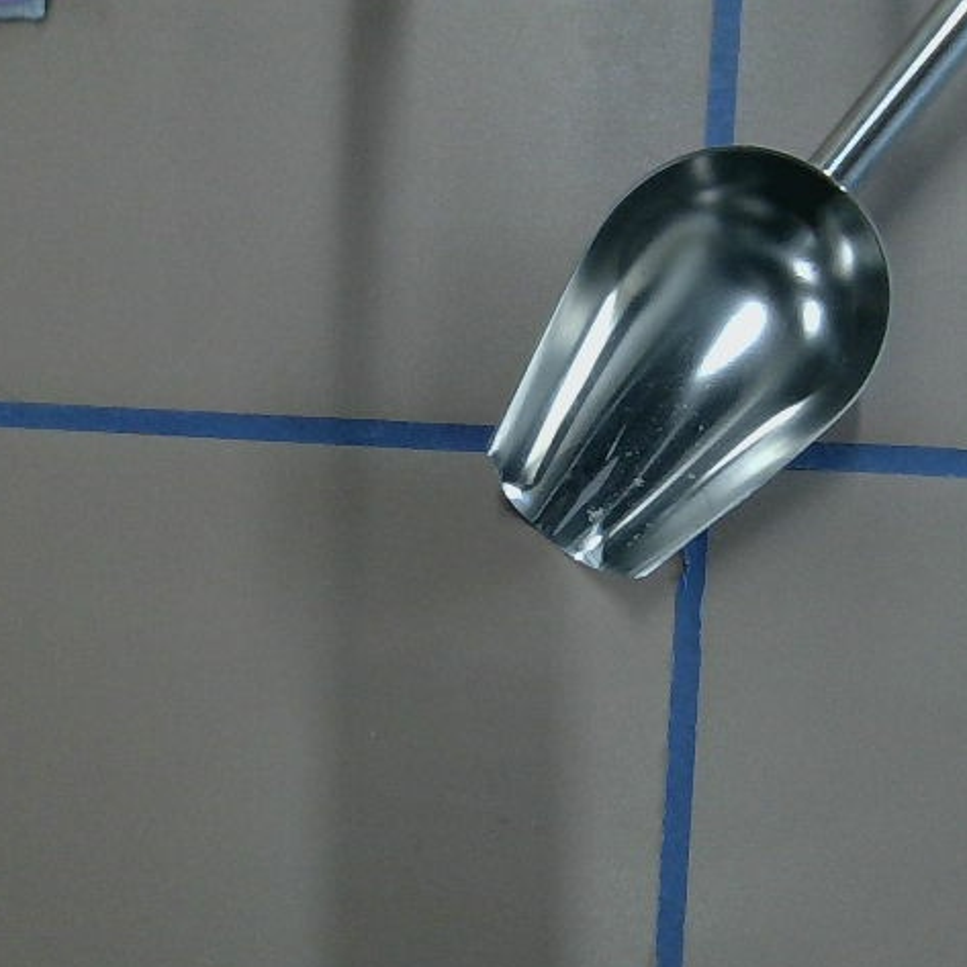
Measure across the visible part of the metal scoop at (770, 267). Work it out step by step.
True span ≈ 9.1 cm
Edges: (626, 195), (885, 324)
Span in pixels = √((885 − 626)² + (324 − 195)²) = 289 px
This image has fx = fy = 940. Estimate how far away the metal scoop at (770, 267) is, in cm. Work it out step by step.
Distance = focal length × true span ÷ span in pixels = 940 × 9.1 ÷ 289 = 29.6 cm
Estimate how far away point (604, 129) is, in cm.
34.2
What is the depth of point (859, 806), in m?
0.33
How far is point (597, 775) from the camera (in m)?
0.34
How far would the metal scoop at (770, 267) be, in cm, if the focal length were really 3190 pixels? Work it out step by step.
Distance = focal length × true span ÷ span in pixels = 3190 × 9.1 ÷ 289 = 100.4 cm
